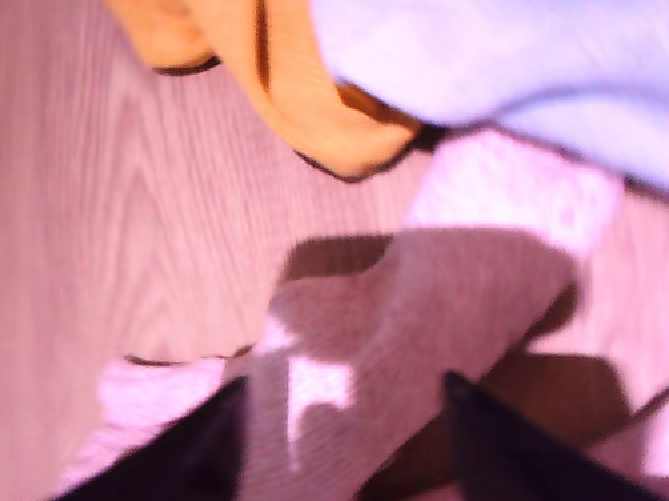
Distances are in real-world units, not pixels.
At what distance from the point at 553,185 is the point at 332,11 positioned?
0.266ft

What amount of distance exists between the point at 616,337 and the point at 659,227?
1.31 inches

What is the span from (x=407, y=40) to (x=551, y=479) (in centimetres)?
11.0

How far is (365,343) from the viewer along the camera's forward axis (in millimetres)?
162

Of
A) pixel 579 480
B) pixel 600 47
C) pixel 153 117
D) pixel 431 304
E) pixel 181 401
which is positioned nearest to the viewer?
pixel 579 480

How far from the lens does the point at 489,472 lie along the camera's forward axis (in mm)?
102

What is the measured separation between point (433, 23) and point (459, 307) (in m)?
0.075

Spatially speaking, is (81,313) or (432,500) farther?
(81,313)

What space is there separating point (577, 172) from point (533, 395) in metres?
0.065

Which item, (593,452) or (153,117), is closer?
(593,452)

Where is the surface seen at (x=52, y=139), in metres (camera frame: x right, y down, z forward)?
(-0.130, -0.051, 0.278)

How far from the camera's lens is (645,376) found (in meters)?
0.167

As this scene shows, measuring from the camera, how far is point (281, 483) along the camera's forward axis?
0.158 m

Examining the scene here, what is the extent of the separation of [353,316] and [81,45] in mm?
200

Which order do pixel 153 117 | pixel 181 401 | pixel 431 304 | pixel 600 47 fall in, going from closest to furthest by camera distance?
pixel 600 47
pixel 431 304
pixel 181 401
pixel 153 117

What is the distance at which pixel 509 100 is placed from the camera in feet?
0.493

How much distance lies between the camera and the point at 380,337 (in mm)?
161

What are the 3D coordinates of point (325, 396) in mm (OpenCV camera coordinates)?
(-2, 38, 158)

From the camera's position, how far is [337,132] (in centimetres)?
18.5

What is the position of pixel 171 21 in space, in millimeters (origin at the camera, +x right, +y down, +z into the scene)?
(-65, -90, 240)

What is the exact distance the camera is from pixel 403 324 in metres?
0.162

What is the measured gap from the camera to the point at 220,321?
0.742ft

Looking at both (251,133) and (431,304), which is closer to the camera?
(431,304)
